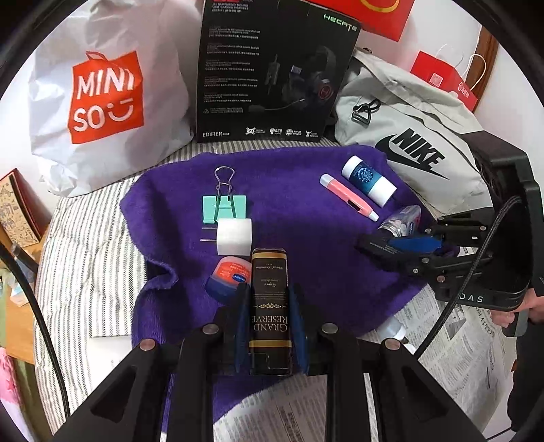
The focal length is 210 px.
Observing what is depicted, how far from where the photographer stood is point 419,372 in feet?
0.149

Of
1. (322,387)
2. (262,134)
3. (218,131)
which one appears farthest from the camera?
(262,134)

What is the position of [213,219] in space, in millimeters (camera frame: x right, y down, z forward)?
(-52, -16, 192)

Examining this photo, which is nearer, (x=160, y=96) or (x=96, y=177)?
(x=160, y=96)

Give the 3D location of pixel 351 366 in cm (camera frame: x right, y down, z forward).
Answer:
(2.6, 4.2, 5.4)

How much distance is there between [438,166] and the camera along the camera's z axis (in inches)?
9.72

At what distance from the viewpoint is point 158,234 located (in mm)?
151

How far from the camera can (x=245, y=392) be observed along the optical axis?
0.396ft

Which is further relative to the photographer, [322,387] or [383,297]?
[383,297]

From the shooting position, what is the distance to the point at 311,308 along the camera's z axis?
0.091 meters

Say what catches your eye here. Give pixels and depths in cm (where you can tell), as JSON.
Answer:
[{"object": "glossy white plastic shopping bag", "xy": [101, 102]}, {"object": "lip balm tin", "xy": [225, 277], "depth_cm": 14.9}, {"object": "Grand Reserve box", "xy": [269, 306], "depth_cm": 10.8}]

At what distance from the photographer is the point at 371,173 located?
9.45 inches

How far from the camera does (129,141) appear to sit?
0.546 feet

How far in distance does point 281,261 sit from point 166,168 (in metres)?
0.154

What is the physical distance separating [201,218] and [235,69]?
18.9 centimetres

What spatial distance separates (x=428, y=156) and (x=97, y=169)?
468 mm

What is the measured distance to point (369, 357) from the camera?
0.062 m

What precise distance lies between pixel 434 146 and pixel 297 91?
0.775 ft
